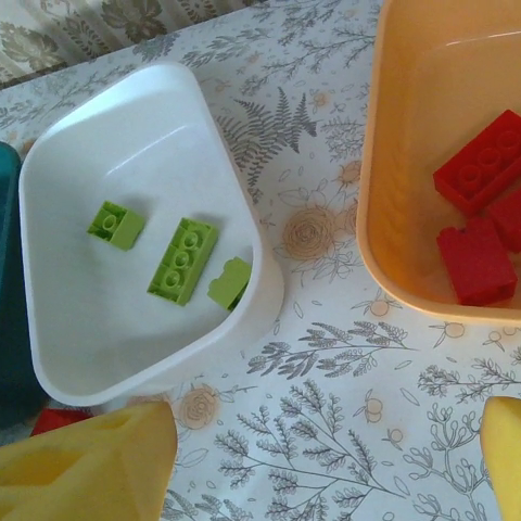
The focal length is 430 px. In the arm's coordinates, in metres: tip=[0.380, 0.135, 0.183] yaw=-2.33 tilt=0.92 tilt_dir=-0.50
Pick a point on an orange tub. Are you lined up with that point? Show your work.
Orange tub: at (483, 65)
Spot straight below the gripper: (421, 442)
Error right in the image ≈ 0.077 m
Error up in the image ≈ 0.252 m
Image right, in the arm's axes = (cos(yaw), sin(yaw)) = (cos(-2.33), sin(-2.33)) = (-0.688, -0.725)
Image up, in the arm's axes = (-sin(yaw), cos(yaw)) = (0.725, -0.688)
Move = error right · image right + error up · image up = 0.077 · (-0.688, -0.725) + 0.252 · (0.725, -0.688) = (0.130, -0.229) m
New position = tip + move = (0.380, 0.135) + (0.130, -0.229) = (0.510, -0.094) m
Length of the move = √(0.130² + (-0.229)²) = 0.263 m
Lined up (within 0.02 m)? 0.263 ≥ 0.02, so no
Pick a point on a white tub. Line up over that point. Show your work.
White tub: at (72, 327)
Spot straight below the gripper: (421, 442)
Error right in the image ≈ -0.225 m
Error up in the image ≈ 0.077 m
Image right, in the arm's axes = (cos(yaw), sin(yaw)) = (cos(-2.33), sin(-2.33)) = (-0.688, -0.725)
Image up, in the arm's axes = (-sin(yaw), cos(yaw)) = (0.725, -0.688)
Move = error right · image right + error up · image up = -0.225 · (-0.688, -0.725) + 0.077 · (0.725, -0.688) = (0.211, 0.110) m
New position = tip + move = (0.380, 0.135) + (0.211, 0.110) = (0.591, 0.245) m
Length of the move = √(0.211² + 0.110²) = 0.238 m
Lined up to begin with (within 0.02 m)? 0.238 ≥ 0.02, so no
